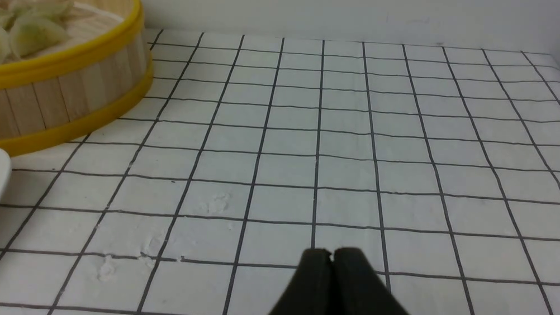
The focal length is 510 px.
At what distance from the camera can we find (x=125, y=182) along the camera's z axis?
1.279 feet

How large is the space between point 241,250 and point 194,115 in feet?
0.570

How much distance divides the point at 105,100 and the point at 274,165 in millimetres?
158

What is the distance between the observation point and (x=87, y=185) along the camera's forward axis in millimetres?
386

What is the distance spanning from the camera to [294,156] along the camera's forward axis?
0.420 m

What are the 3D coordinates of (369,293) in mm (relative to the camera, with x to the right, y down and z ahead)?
(16, 25, 91)

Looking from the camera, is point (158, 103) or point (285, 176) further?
point (158, 103)

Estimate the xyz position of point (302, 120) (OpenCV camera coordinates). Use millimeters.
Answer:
(21, -34, 463)

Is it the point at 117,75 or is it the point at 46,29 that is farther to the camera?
the point at 46,29

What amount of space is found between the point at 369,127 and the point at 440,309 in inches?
7.87

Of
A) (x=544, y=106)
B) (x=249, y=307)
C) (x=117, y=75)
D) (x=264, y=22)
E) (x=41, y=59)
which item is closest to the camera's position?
(x=249, y=307)

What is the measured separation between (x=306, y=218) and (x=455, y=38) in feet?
1.181

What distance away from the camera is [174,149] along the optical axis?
42.4cm

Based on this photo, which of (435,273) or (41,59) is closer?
(435,273)

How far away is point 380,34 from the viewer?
605 millimetres

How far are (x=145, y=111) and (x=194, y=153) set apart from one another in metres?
0.082

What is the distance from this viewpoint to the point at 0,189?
1.128 feet

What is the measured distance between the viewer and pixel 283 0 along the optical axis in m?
0.590

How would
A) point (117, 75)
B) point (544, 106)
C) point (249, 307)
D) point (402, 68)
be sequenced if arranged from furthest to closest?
point (402, 68) > point (544, 106) > point (117, 75) > point (249, 307)

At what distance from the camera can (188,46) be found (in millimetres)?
587

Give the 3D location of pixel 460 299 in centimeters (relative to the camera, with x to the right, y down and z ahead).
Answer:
(10.9, 8.6, 30.2)

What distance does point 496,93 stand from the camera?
0.511m

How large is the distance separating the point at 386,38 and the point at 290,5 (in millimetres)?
122
